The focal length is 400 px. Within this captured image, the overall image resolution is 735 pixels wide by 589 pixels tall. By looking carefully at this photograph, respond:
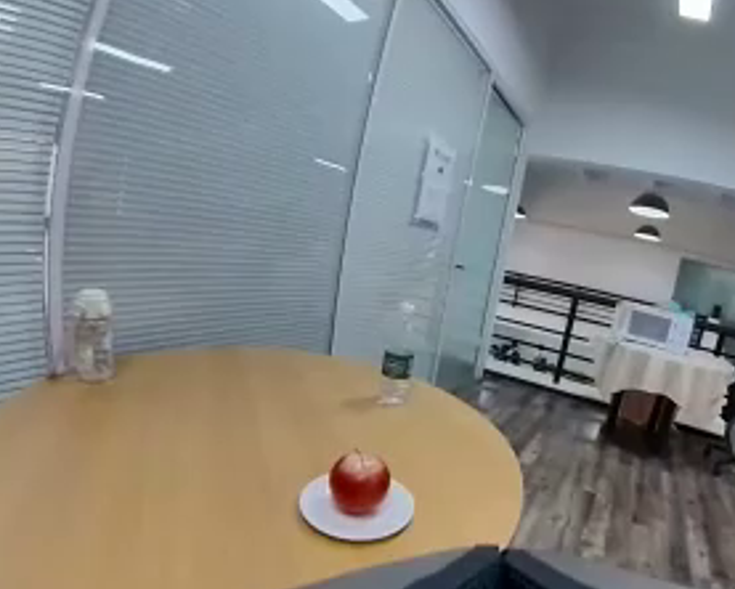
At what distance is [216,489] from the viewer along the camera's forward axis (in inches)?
14.44

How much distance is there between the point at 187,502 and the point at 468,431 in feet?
1.237

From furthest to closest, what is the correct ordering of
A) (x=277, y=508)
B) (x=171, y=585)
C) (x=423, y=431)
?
(x=423, y=431)
(x=277, y=508)
(x=171, y=585)

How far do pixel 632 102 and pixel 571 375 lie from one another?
71.88 inches

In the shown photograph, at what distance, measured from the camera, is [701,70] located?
68.75 inches

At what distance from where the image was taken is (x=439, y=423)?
0.564m

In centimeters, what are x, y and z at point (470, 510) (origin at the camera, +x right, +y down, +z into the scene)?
(9.6, 21.9, 35.9)

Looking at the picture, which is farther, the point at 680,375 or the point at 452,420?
the point at 680,375

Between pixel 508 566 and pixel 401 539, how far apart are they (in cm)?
28.0

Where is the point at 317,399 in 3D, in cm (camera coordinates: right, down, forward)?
(-7.9, 15.4, 60.4)

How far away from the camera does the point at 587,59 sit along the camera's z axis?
214.2cm

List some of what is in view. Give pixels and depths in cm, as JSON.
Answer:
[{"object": "small white plate", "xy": [359, 516], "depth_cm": 33.9}, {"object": "round wooden worktop", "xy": [131, 484], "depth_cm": 35.5}]

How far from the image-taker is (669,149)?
73.35 inches

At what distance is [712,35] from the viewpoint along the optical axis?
5.507 feet

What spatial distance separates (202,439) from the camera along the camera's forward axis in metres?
0.452

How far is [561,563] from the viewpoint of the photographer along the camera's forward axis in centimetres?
7.5

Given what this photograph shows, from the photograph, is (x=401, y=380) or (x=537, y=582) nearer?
(x=537, y=582)

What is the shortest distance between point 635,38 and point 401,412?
273.1 centimetres
